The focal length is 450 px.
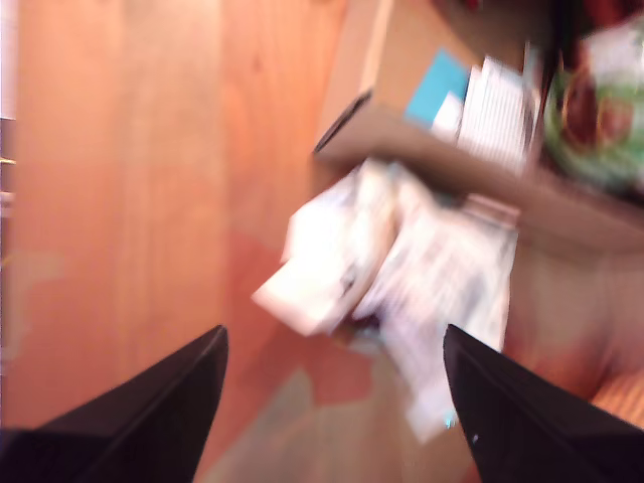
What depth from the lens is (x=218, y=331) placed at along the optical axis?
0.124 metres

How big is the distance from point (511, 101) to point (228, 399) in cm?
22.6

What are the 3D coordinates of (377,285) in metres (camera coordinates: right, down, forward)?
(0.018, 0.015, 0.166)

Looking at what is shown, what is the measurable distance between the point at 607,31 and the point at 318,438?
259 millimetres

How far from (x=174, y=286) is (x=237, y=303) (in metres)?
0.029

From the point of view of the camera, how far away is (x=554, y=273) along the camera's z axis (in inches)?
10.71

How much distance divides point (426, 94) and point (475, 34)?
57 millimetres

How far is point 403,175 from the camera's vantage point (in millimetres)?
201

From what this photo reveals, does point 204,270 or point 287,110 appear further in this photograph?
point 287,110

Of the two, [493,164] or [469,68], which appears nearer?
[493,164]

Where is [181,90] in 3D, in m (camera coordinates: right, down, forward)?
(-0.069, -0.072, 0.214)

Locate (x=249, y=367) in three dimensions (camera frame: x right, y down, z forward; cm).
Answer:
(-3.6, 5.6, 20.6)

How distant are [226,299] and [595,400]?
0.202 meters

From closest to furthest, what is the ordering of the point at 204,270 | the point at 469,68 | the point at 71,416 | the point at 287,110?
1. the point at 71,416
2. the point at 204,270
3. the point at 287,110
4. the point at 469,68

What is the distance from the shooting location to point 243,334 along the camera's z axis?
207 millimetres

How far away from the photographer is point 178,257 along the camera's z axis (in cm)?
20.2

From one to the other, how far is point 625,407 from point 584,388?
46 mm

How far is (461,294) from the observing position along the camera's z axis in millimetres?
176

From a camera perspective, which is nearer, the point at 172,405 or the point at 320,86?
the point at 172,405

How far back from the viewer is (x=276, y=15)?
9.27 inches

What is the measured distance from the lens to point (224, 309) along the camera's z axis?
20.6cm

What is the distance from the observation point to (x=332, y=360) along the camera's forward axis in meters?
0.219

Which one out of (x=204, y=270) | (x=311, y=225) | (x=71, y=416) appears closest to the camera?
(x=71, y=416)
